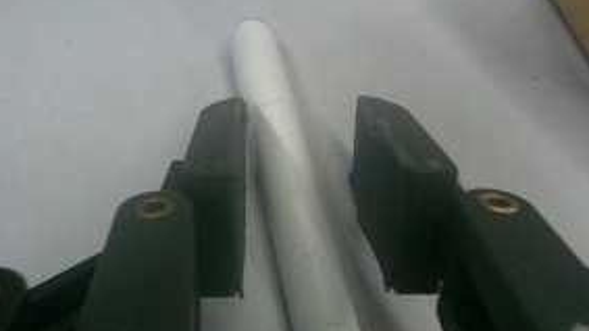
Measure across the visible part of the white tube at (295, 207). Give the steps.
Real size ≈ 1.2 cm
Edge pixels: (270, 215), (320, 201)
Size in the image = √((320 - 270)² + (215 - 201)²) = 52 px
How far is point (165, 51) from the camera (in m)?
0.13
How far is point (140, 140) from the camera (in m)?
0.11
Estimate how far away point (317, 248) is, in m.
0.10
